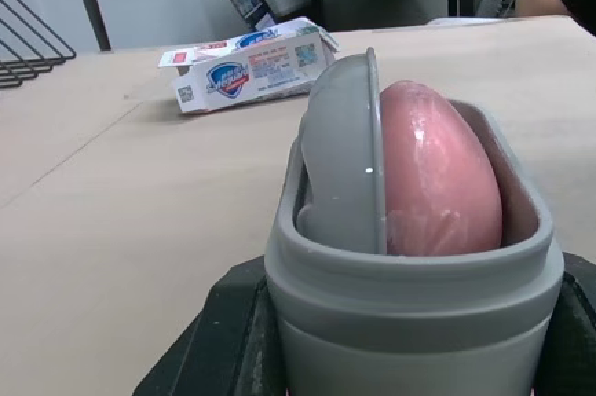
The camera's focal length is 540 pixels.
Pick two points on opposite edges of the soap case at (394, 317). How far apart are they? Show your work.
True size: about 4.0 cm
Opposite edges: (267, 283), (538, 357)
Size in pixels = sqrt((538 - 267)^2 + (357 - 283)^2) = 281 px
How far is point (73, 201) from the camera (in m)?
0.300
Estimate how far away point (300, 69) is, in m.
0.417
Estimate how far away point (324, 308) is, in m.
0.066
